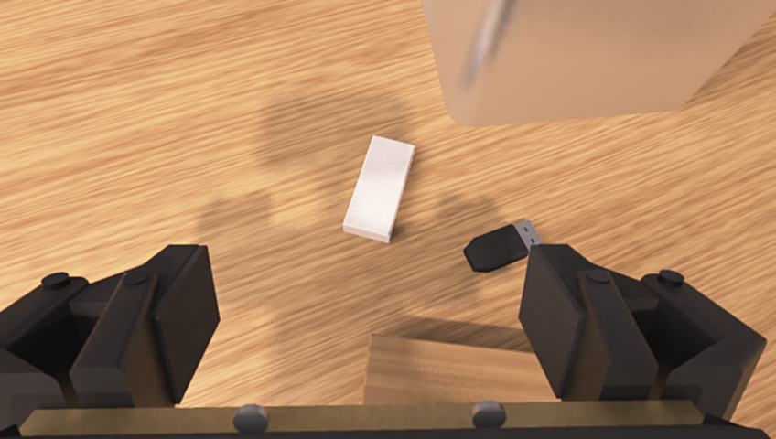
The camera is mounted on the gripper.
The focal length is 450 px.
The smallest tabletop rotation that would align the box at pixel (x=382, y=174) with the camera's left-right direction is 75 deg.
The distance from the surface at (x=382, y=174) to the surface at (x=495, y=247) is 6.2 cm.
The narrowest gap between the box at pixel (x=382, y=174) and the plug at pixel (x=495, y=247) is 3.4 cm.
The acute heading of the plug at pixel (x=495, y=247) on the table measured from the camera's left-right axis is 23 deg.
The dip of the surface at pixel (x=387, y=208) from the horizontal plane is 0 deg.
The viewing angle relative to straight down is 25 deg.
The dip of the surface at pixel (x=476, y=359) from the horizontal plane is 0 deg.
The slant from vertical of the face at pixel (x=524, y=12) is 0 deg.
